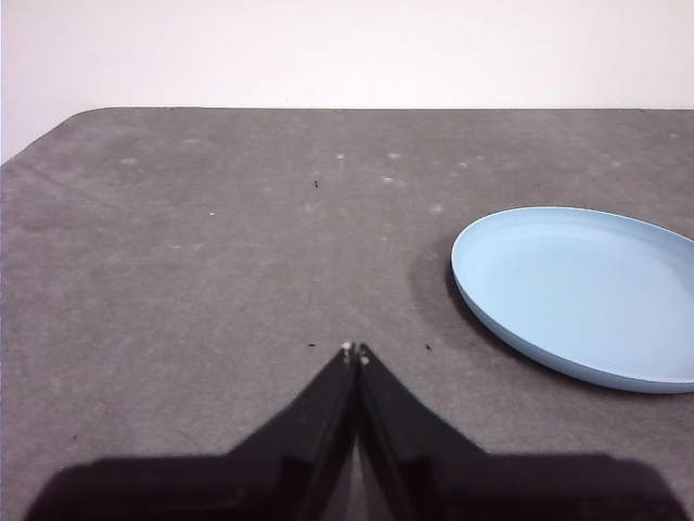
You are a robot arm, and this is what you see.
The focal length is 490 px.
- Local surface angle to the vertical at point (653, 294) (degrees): 89
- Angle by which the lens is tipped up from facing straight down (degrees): 57
